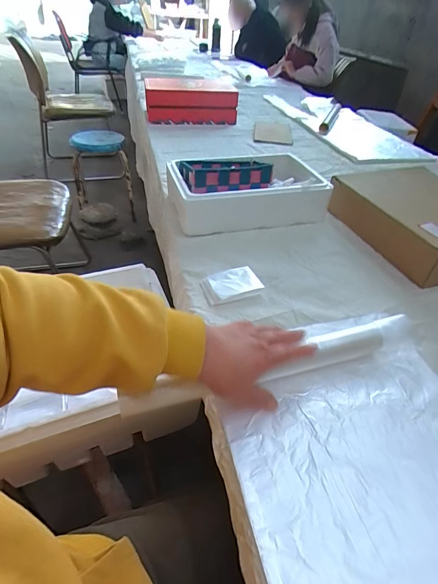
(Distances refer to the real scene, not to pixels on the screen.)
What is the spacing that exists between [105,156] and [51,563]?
2.207 m

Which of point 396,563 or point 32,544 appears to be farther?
point 396,563

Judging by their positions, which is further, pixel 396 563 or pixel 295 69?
pixel 295 69

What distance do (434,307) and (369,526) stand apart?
37.4 centimetres

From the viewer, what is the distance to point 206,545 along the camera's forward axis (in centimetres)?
43.0

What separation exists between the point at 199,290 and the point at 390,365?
30.8 cm

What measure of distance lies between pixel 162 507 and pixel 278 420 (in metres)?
0.200

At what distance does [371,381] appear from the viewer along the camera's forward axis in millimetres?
456

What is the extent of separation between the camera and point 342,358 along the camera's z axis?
472 millimetres

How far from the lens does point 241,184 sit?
0.732 m

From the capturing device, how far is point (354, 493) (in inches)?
14.21

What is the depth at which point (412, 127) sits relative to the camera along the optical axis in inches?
60.08

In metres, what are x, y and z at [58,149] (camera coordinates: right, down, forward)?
(-0.968, -0.858, 2.117)

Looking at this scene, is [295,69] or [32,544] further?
[295,69]

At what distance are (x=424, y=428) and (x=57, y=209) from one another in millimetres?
1129

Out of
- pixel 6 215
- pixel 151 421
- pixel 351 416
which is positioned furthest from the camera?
pixel 6 215

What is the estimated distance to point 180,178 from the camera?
0.740 meters

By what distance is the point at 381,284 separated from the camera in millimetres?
618

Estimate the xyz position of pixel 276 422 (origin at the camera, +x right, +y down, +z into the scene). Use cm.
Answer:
(6.8, 15.3, 41.2)

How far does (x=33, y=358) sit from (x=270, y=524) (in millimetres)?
267

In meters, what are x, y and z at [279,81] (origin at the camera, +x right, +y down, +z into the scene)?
(0.310, -1.087, 1.811)

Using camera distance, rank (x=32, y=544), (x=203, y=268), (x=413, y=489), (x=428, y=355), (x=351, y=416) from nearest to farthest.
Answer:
(x=32, y=544) < (x=413, y=489) < (x=351, y=416) < (x=428, y=355) < (x=203, y=268)

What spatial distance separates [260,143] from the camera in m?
1.101
